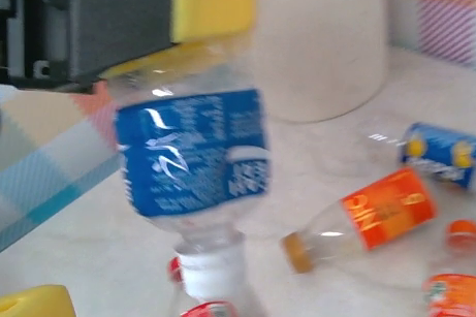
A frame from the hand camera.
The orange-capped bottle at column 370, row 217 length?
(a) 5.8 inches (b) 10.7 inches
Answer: (a)
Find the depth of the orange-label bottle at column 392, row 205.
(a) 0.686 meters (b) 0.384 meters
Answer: (b)
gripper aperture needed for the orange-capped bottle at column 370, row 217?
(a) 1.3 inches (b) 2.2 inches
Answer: (b)
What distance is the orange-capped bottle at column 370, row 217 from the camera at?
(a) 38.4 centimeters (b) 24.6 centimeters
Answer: (a)
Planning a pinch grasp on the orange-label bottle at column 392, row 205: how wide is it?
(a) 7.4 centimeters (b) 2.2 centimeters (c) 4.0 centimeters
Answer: (a)
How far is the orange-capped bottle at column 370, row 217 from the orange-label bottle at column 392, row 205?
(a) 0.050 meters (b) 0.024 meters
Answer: (b)
